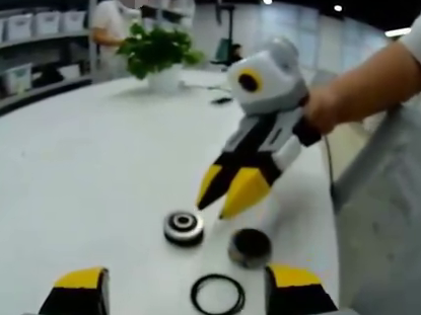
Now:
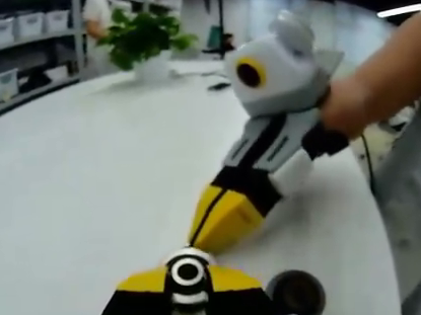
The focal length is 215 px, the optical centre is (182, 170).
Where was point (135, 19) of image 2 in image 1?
[151, 33]
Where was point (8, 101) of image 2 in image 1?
[22, 94]
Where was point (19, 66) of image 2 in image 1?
[34, 61]
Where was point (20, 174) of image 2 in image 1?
[55, 160]
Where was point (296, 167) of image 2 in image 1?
moved
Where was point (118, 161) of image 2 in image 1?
[137, 155]
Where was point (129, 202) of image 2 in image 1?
[147, 182]
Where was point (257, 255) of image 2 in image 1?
[230, 219]
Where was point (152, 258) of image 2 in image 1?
[162, 215]
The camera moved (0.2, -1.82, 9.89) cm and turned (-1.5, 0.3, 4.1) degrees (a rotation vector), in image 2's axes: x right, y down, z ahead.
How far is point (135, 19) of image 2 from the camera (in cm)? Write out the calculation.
Same point in image 1: (151, 33)
Lens distortion: too large to triangulate
Depth ≈ 62.4 cm
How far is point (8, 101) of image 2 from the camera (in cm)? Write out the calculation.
Same point in image 1: (22, 94)
Lens distortion: too large to triangulate
Depth ≈ 146.4 cm
